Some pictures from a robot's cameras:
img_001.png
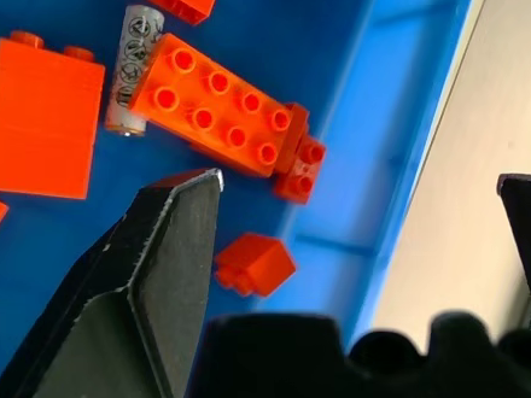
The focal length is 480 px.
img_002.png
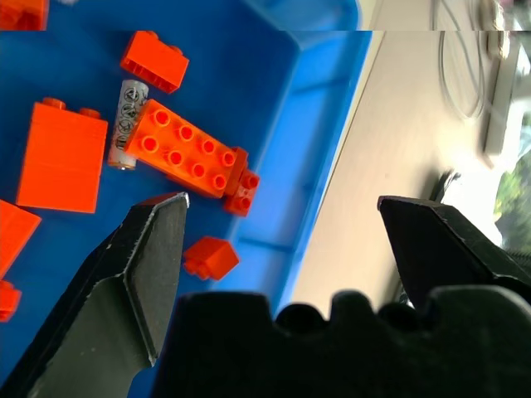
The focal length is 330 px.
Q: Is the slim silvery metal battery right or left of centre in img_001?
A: left
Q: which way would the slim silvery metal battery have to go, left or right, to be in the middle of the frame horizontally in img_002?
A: right
